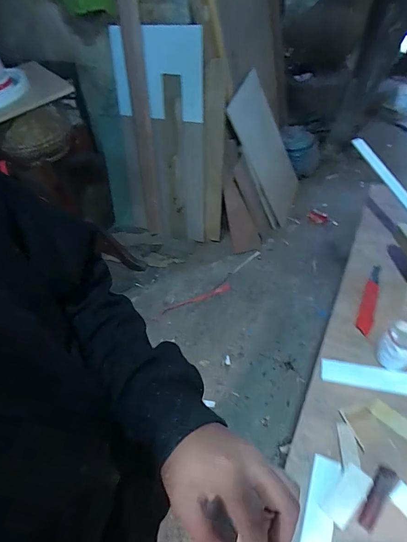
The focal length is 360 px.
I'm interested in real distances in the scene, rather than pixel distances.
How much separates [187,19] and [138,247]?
110.7cm

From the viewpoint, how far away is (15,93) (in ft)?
4.283

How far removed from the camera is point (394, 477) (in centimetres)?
57.4

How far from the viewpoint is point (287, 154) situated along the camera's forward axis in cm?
219.7

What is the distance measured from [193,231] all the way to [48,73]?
0.991m

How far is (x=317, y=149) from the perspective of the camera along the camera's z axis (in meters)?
2.220

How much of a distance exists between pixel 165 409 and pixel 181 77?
5.484 ft

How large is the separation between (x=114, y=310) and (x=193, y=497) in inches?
8.21

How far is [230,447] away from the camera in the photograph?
295 mm

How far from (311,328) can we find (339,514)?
1.086 metres

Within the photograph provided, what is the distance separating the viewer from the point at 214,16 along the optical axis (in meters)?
1.495

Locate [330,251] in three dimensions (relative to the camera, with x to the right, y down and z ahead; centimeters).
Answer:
(67.0, -10.3, 187.9)

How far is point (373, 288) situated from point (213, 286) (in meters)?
0.991

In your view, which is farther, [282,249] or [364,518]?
[282,249]

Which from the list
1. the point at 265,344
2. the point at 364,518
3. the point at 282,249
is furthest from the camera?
the point at 282,249

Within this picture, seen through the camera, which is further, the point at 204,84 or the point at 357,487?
the point at 204,84

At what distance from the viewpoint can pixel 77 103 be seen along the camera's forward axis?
200.6cm

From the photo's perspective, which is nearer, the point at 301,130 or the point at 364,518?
the point at 364,518

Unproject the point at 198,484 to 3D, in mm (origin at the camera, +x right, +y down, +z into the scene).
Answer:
(-4, 167, 278)

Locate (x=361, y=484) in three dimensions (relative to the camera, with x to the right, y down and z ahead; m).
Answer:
(0.252, 0.341, 0.570)

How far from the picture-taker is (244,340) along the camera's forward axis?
159.9cm

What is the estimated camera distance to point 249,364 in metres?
1.511

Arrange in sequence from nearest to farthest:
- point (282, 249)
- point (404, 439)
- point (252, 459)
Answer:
1. point (252, 459)
2. point (404, 439)
3. point (282, 249)
